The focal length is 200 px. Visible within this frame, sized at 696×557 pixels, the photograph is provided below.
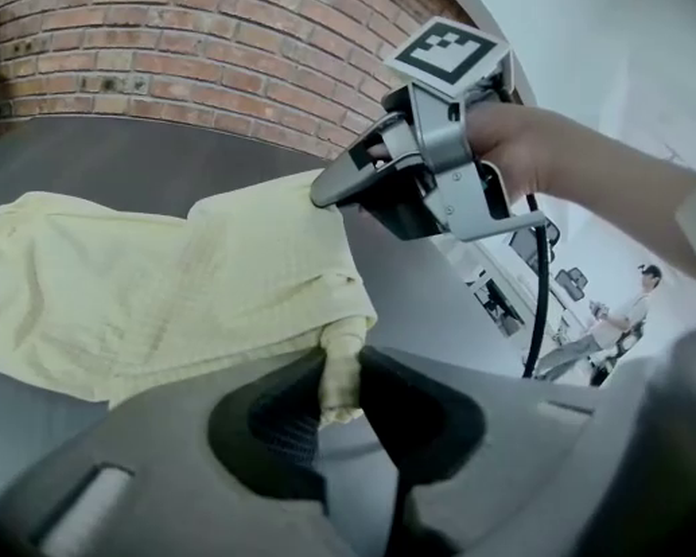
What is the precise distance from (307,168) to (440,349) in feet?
1.624

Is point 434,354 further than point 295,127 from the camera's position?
No

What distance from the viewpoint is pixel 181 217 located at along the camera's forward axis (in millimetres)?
199

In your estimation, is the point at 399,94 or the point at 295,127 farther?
the point at 295,127

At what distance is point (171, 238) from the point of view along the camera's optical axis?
0.146 meters

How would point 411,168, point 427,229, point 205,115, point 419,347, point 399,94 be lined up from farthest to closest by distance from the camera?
point 205,115 > point 419,347 > point 427,229 > point 411,168 > point 399,94

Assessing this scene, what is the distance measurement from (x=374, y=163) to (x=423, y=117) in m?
0.046

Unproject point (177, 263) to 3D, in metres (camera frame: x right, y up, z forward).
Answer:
(-0.145, 0.009, 0.142)

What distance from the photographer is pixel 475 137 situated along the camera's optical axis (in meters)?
0.101

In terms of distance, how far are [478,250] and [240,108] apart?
1.058 meters

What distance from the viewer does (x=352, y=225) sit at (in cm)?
37.4

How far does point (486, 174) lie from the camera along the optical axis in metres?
0.110

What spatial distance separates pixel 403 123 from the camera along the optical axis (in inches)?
4.41

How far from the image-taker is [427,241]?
50.5 cm

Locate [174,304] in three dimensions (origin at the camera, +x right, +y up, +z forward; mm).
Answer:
(-137, -25, 133)

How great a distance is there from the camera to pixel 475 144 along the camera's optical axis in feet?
0.343

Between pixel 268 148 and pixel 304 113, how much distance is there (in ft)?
0.485

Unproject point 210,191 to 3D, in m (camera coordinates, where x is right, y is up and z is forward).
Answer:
(-0.208, 0.126, 0.251)

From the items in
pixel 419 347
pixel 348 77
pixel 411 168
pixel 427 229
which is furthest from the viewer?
pixel 348 77

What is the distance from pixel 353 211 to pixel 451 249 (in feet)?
2.511

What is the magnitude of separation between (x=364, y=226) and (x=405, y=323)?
0.699 ft

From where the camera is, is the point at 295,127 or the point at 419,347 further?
the point at 295,127

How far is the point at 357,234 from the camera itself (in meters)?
0.360
